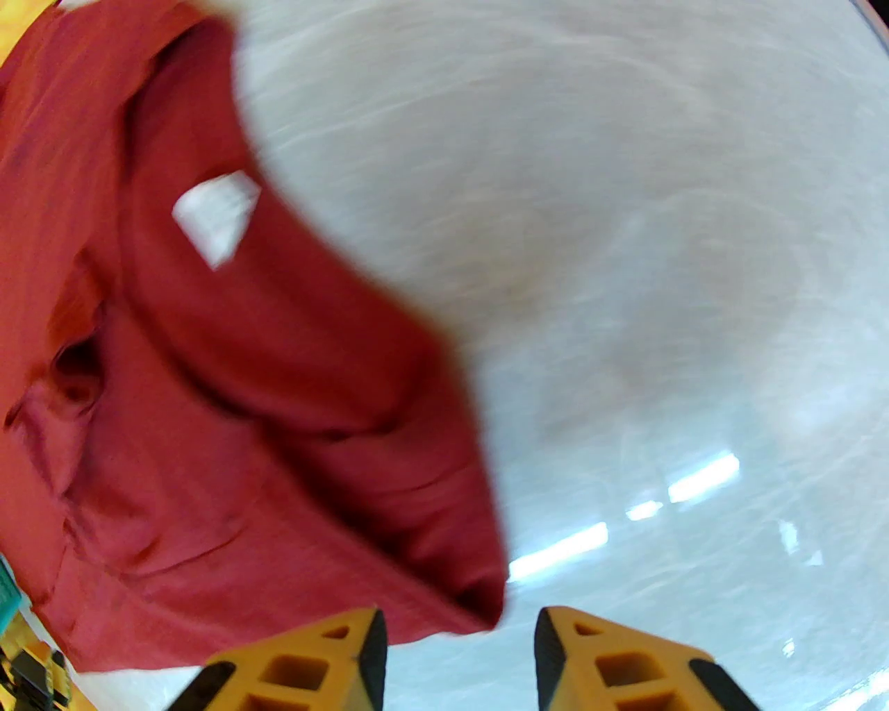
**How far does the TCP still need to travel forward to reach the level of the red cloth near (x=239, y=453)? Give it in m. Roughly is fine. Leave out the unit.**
0.06

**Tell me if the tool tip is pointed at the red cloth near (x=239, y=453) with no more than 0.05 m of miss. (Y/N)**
N

